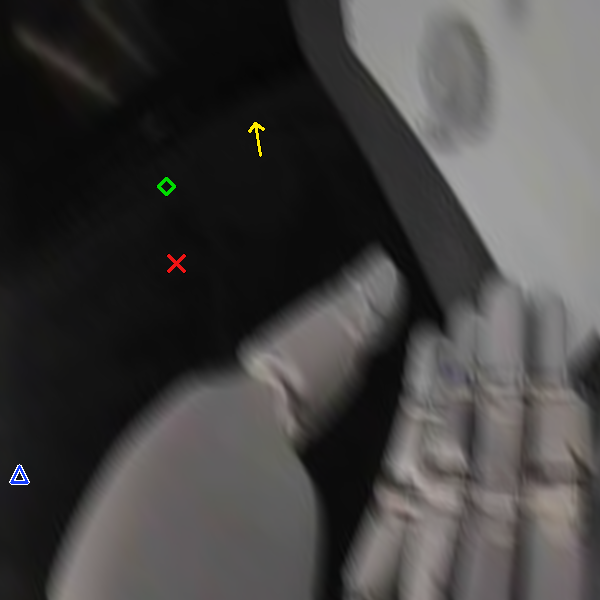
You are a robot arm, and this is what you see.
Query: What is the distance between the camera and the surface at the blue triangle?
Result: About 106 centimeters.
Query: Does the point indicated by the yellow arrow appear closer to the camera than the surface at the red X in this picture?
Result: No.
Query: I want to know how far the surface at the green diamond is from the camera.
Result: About 147 centimeters.
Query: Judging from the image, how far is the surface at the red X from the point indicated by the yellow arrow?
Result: About 63 centimeters.
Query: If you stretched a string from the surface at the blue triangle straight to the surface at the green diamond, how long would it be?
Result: About 114 centimeters.
